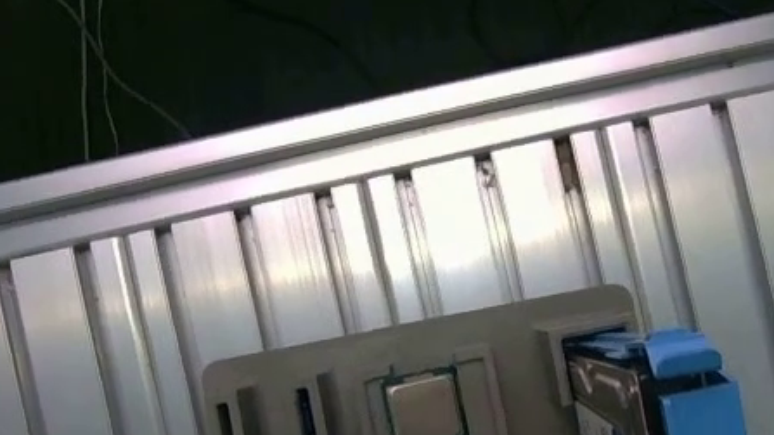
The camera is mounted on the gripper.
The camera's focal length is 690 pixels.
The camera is 34 cm above the work surface.
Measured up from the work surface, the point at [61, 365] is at 0 cm.
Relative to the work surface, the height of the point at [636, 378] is 16 cm.
